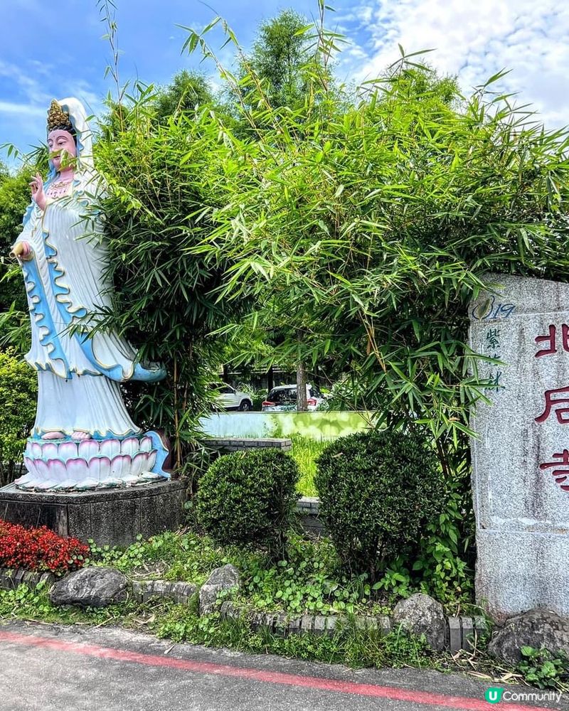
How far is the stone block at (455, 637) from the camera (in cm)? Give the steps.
Endpoints: (454, 617), (455, 652)
Real size ≈ 18.4 cm
Apparent size = √((455 - 454)² + (652 - 617)²) = 35 px
Focal length ≈ 550 px
Distance = focal length × real size / apparent size = 550 × 18.4 / 35 = 289.1 cm
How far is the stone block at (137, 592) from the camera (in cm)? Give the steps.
Endpoints: (137, 581), (138, 601)
Real size ≈ 13.7 cm
Apparent size = √((138 - 137)² + (601 - 581)²) = 20 px
Distance = focal length × real size / apparent size = 550 × 13.7 / 20 = 376.8 cm
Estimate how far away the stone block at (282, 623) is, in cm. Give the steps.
Endpoints: (280, 613), (281, 635)
Real size ≈ 12.3 cm
Apparent size = √((281 - 280)² + (635 - 613)²) = 22 px
Distance = focal length × real size / apparent size = 550 × 12.3 / 22 = 307.5 cm
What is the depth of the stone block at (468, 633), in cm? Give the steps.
Endpoints: (467, 617), (468, 649)
Real size ≈ 16.8 cm
Apparent size = √((468 - 467)² + (649 - 617)²) = 32 px
Distance = focal length × real size / apparent size = 550 × 16.8 / 32 = 288.8 cm
